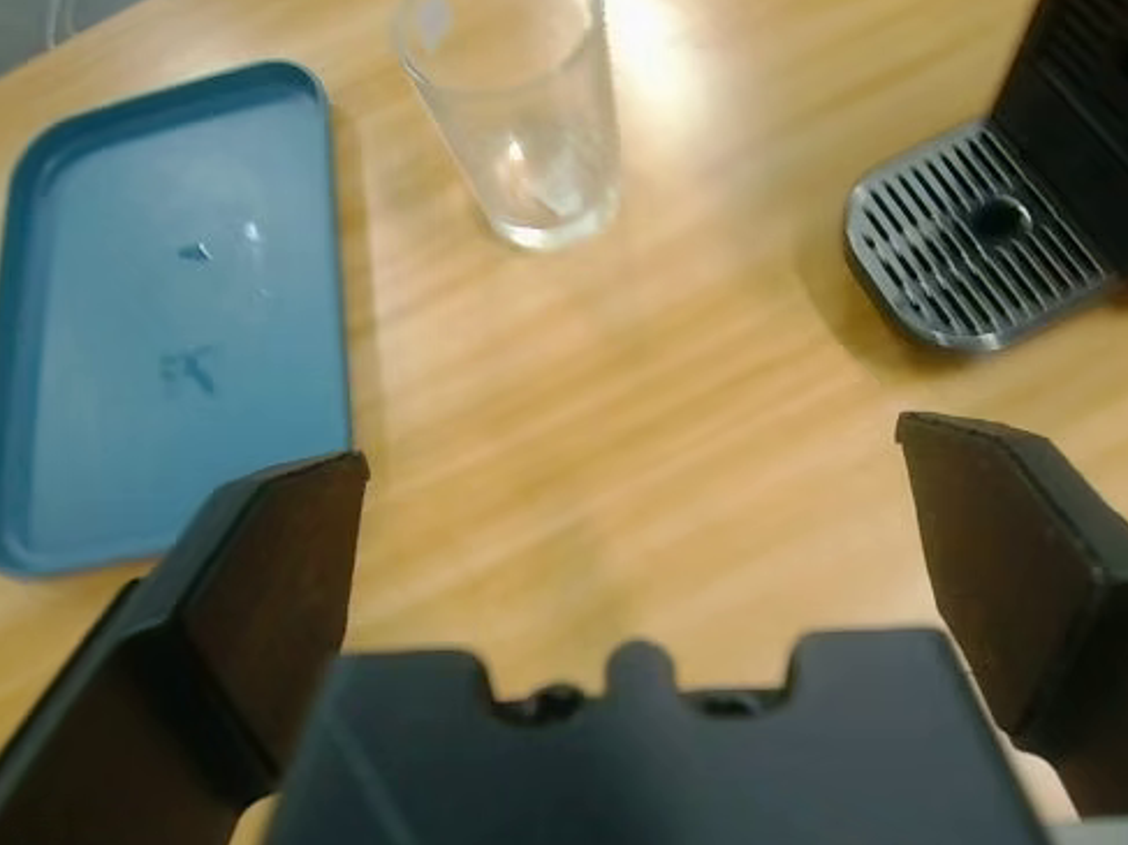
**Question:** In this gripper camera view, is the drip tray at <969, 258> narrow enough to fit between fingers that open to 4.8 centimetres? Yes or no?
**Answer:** No

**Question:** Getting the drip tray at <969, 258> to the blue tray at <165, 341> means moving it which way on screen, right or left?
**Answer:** Left

